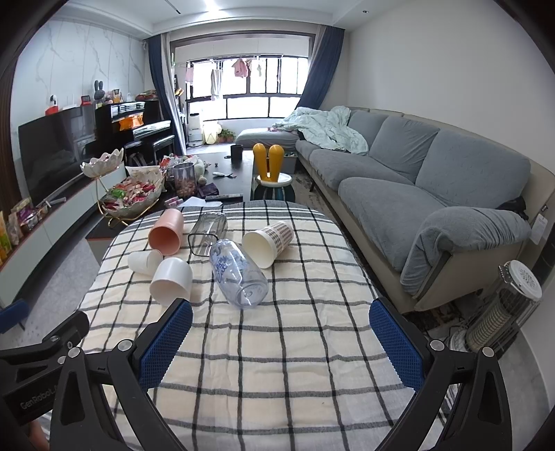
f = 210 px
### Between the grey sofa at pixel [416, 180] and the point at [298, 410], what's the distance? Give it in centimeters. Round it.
About 151 centimeters.

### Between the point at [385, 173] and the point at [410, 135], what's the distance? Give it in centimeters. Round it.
About 45 centimeters.

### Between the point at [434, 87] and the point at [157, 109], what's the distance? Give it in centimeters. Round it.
About 369 centimeters.

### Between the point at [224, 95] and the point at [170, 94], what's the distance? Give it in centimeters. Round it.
About 151 centimeters.

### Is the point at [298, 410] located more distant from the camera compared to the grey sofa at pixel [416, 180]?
Nope.

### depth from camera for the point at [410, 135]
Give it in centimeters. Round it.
About 129 centimeters.

